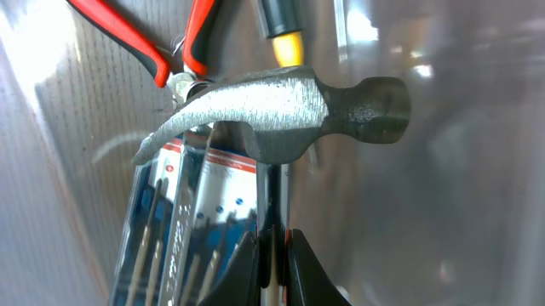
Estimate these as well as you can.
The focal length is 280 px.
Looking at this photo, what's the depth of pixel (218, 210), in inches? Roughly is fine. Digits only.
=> 6
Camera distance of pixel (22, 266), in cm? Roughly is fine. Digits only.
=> 16
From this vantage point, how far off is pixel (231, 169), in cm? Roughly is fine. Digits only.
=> 15
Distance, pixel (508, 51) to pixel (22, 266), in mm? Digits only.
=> 313
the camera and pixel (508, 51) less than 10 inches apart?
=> Yes
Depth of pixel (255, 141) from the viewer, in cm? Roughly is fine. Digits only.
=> 7
